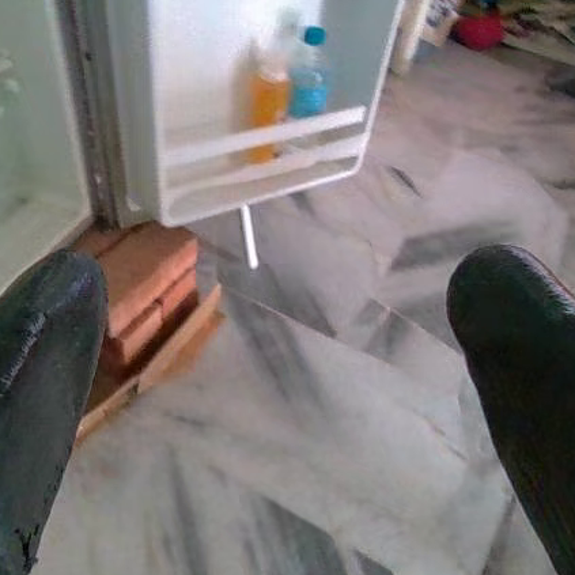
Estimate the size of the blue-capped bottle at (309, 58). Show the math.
Physical size ≈ 11.6 cm
Endpoints: (308, 116), (311, 27)
Size in pixels = sqrt((311 - 308)^2 + (116 - 27)^2) = 89 px
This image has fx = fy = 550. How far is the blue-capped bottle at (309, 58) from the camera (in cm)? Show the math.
Distance from the camera = focal length * physical size / size in pixels = 550 * 11.6 / 89 = 71.7 cm
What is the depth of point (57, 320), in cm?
7.6
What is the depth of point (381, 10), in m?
0.691
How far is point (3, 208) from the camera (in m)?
0.767
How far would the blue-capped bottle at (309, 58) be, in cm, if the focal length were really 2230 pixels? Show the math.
Distance from the camera = focal length * physical size / size in pixels = 2230 * 11.6 / 89 = 290.7 cm
